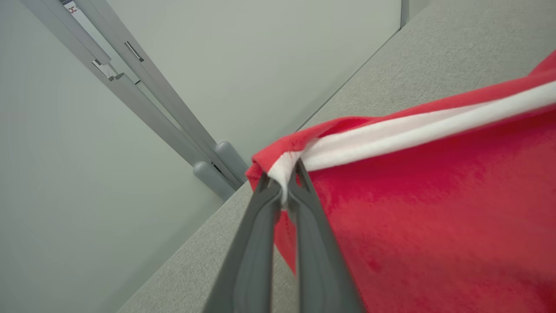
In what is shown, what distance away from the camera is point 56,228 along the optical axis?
0.346m

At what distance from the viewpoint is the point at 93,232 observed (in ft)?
1.274

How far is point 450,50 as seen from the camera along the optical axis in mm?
286

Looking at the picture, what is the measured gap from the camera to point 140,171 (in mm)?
404

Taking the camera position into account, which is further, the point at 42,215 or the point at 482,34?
the point at 42,215

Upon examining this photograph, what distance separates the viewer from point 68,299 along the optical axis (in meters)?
0.401

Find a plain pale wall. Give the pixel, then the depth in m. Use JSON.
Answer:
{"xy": [269, 52], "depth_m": 0.475}

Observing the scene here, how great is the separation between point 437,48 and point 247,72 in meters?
0.341

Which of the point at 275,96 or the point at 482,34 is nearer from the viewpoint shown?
the point at 482,34

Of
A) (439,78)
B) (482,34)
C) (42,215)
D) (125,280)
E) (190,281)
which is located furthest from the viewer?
(125,280)

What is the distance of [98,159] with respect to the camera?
35.1cm

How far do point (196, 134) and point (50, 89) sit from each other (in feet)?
0.751

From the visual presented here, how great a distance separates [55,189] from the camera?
12.83 inches

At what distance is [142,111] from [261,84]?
9.94 inches

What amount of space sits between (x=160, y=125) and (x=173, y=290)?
29.5cm

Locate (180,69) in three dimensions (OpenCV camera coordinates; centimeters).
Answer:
(-17.3, -14.5, 37.9)

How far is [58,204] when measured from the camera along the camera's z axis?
33.7cm

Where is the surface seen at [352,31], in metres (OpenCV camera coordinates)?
(0.224, -0.352, 0.619)
